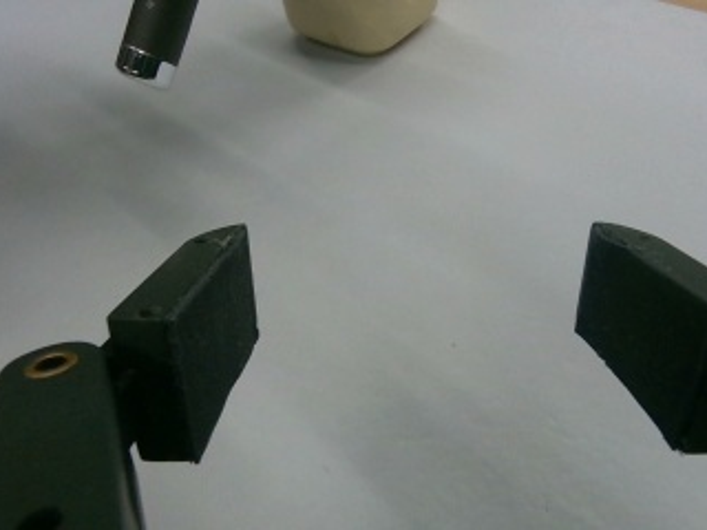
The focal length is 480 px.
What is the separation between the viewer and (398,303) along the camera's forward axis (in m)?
0.185

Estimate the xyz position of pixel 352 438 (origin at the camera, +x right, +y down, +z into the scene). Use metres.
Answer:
(0.000, 0.056, 0.154)

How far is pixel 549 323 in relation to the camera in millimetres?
172

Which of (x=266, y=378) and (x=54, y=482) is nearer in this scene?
(x=54, y=482)

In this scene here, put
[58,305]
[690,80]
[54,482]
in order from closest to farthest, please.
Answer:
1. [54,482]
2. [58,305]
3. [690,80]

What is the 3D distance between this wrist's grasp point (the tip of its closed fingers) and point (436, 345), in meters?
0.066

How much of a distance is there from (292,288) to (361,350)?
40 mm

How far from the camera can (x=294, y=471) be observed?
149 mm

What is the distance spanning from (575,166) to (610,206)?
0.029m

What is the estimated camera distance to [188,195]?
0.237m

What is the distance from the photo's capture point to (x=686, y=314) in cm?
6.6

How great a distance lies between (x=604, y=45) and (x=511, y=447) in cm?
26.4

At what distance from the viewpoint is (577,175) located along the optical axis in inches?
8.65

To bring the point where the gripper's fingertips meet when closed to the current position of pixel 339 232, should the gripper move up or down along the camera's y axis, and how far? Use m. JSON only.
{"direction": "up", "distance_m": 0.023}

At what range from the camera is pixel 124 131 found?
277mm

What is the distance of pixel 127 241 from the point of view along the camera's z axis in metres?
0.221

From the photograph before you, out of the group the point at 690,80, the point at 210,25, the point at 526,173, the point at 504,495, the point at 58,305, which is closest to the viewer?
the point at 504,495

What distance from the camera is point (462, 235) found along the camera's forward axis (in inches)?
8.00

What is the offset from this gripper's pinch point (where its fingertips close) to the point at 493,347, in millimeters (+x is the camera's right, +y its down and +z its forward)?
(34, 21, 57)

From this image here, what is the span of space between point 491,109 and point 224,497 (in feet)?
0.731

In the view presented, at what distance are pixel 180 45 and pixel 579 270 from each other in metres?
0.170

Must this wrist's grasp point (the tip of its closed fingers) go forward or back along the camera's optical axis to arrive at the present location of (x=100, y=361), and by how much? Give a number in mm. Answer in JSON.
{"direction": "back", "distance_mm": 38}

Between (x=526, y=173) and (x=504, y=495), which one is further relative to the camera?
(x=526, y=173)

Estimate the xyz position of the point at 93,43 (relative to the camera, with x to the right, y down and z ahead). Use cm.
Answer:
(-18.4, -15.8, 35.2)

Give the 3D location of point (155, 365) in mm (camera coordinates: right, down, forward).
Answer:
(-30, 16, 76)

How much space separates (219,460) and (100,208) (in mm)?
145

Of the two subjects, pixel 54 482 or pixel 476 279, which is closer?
pixel 54 482
